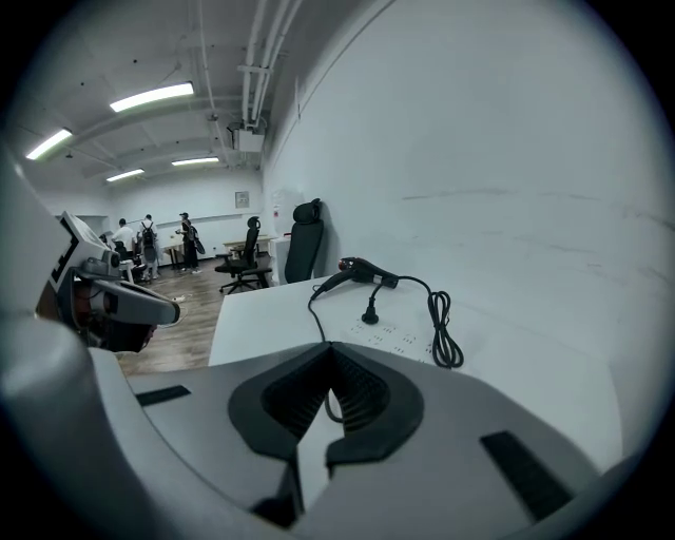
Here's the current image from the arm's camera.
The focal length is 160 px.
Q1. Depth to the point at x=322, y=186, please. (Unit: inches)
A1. 41.7

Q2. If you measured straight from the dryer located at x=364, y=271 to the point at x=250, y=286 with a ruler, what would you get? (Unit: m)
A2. 2.369

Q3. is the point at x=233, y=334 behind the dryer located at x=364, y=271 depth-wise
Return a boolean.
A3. false

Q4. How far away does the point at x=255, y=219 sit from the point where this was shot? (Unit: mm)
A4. 2178

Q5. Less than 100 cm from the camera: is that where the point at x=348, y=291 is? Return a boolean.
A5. true

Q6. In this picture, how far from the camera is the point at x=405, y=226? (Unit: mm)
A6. 536

